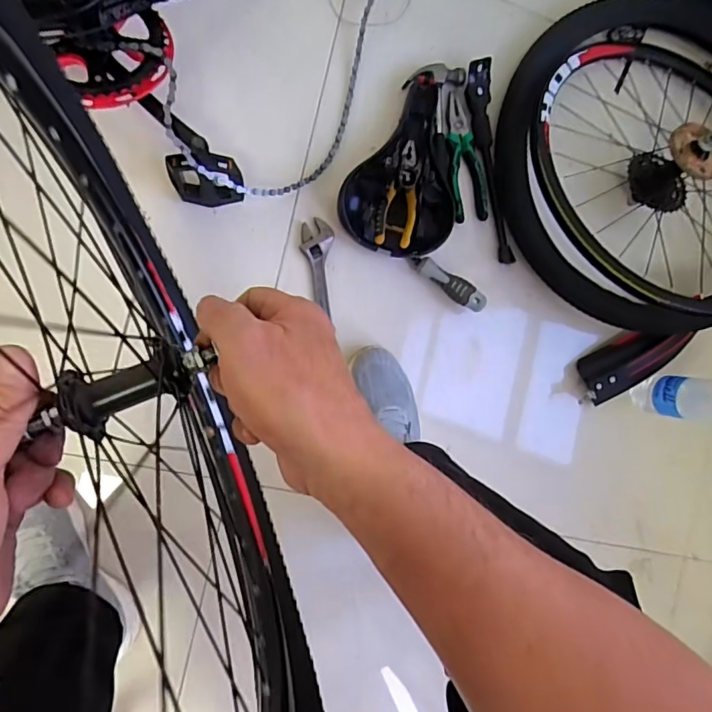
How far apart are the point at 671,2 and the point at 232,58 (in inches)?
29.05

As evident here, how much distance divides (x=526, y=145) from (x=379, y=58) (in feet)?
0.81

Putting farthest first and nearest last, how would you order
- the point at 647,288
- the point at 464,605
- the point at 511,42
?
the point at 511,42
the point at 647,288
the point at 464,605

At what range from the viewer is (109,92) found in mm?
565

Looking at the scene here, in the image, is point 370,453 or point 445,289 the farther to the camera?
point 445,289

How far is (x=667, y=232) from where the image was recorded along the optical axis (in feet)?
2.82

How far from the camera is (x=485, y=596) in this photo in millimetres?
224

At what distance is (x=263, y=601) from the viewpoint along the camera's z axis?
41.0 cm

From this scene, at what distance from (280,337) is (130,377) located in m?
0.10

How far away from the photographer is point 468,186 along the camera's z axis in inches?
30.90

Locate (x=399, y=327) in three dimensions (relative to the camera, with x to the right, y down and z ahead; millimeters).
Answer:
(65, -43, 779)

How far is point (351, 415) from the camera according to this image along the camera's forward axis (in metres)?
0.25

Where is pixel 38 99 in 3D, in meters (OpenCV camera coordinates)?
(-0.215, -0.173, 0.352)

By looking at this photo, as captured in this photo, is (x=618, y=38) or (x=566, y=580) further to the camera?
(x=618, y=38)

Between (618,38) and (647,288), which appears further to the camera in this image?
(618,38)

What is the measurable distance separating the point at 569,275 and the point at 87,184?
0.67 meters

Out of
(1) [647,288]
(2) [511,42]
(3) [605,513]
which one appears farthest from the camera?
(3) [605,513]

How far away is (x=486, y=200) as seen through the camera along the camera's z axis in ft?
2.60

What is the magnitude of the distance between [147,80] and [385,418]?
0.49 m

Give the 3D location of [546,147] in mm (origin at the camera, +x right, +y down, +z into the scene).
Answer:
(267, -293, 731)

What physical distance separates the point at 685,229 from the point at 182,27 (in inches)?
31.82

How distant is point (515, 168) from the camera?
2.548 feet

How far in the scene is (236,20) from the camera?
716mm
